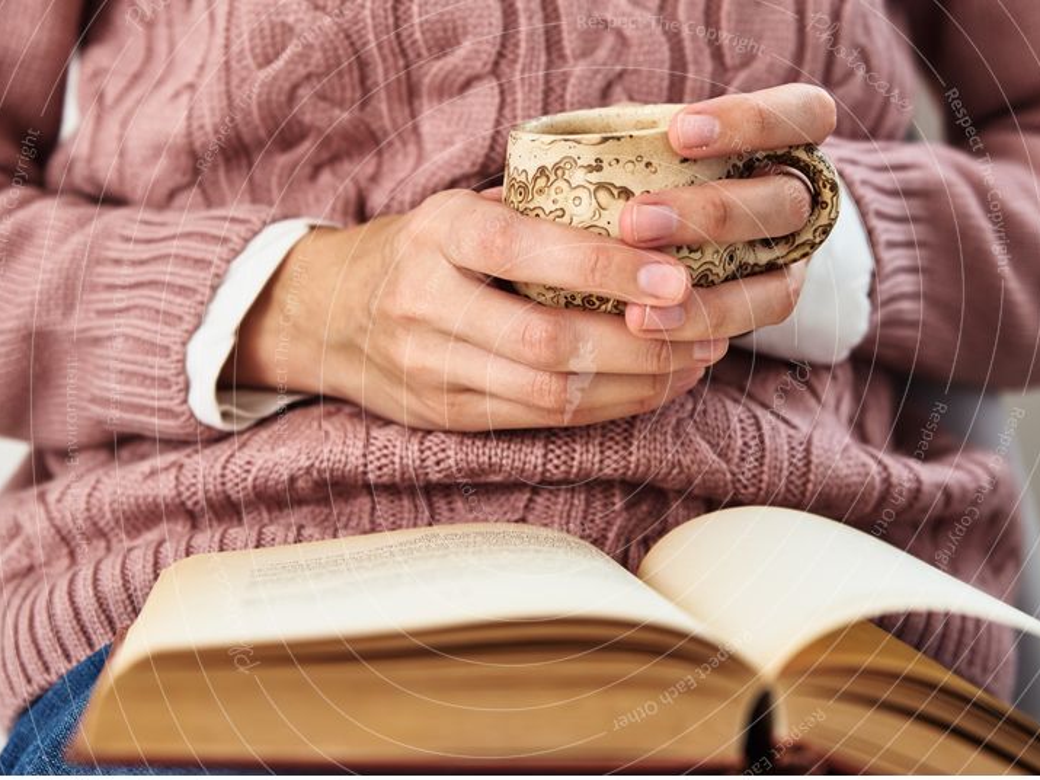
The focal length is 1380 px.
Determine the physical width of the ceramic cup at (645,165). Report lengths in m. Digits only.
0.066
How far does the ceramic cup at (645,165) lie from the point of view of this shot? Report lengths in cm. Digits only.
42.6
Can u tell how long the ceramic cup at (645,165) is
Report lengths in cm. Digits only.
10.5
